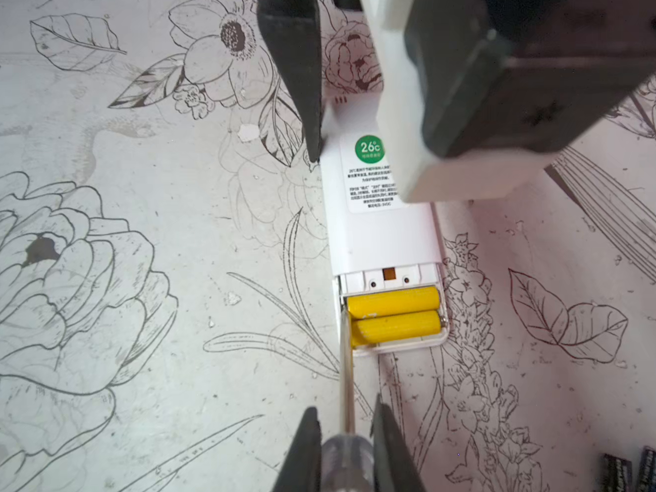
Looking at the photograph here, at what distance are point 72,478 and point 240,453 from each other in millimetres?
67

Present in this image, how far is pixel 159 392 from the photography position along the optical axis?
0.155 m

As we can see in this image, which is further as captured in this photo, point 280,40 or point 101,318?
point 101,318

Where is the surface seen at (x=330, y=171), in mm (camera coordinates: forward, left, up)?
(172, -2, 36)

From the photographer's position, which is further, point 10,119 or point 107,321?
point 10,119

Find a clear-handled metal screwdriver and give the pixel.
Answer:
(345,373)

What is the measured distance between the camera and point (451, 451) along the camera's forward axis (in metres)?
0.151

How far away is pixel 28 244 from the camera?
6.73 inches

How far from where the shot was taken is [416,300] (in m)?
0.154

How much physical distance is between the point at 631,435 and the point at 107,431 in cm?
23.9

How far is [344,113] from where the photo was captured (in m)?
0.176

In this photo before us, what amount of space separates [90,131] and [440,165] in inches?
7.96

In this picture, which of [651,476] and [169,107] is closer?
[651,476]

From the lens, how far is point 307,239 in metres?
0.176

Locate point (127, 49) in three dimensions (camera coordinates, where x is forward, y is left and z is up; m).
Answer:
(0.204, 0.120, 0.111)

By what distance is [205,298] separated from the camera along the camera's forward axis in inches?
6.55

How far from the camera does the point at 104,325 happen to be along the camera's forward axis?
16.2 centimetres

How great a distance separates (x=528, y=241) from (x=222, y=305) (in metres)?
0.166
